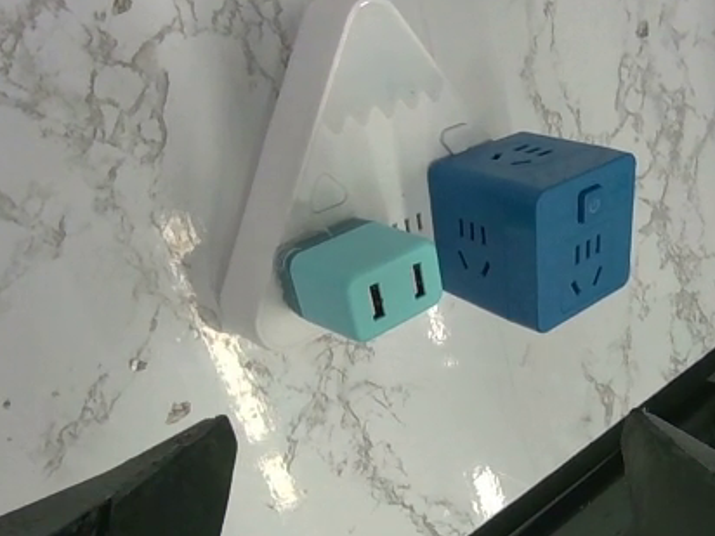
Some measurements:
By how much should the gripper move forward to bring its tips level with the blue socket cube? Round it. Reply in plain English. Roughly 11 centimeters ahead of the tips.
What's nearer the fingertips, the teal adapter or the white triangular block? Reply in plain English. Should be the teal adapter.
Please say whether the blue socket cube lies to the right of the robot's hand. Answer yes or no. Yes
